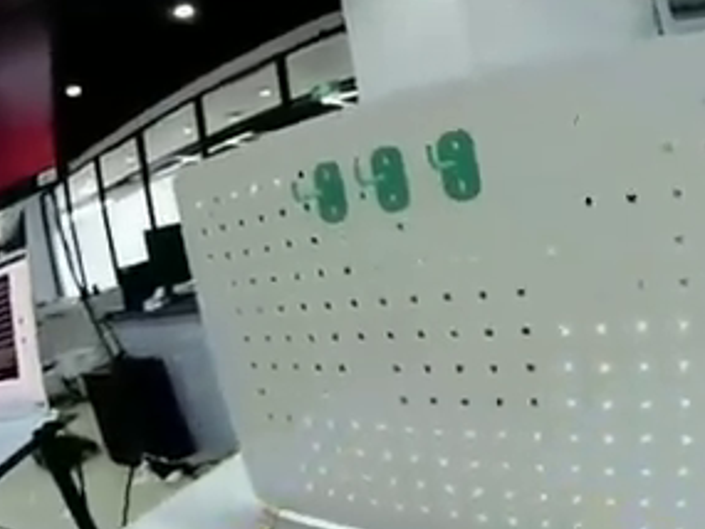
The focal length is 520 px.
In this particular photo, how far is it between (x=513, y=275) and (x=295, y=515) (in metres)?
0.37

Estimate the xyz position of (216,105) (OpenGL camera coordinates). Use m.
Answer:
(-1.260, 1.452, -4.512)

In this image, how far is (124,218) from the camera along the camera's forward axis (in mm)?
5515

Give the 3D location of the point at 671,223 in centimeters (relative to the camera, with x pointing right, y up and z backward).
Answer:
(17.6, 2.6, -25.2)

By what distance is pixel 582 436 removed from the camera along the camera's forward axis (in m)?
0.31

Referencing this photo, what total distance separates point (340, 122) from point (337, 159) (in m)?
0.03

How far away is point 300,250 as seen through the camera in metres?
0.41

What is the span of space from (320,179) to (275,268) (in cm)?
8.9

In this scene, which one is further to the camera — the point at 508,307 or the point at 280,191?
the point at 280,191

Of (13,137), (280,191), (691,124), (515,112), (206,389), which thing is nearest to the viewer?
(691,124)

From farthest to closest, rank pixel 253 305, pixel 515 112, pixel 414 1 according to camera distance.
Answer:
pixel 414 1 → pixel 253 305 → pixel 515 112

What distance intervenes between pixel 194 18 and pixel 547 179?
4.06 meters

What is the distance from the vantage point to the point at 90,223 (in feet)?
18.66

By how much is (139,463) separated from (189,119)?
11.052 ft

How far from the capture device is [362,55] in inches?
110.26

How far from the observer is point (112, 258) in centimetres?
567.6

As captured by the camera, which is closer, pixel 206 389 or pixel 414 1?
pixel 206 389

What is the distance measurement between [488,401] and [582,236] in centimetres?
13.3

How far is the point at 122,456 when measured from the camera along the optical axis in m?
2.52

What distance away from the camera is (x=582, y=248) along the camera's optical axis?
0.29 meters

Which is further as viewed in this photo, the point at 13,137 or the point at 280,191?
the point at 13,137

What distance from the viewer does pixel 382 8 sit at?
267.9cm

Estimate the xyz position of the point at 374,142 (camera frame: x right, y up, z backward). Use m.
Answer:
(0.014, 0.084, -0.352)
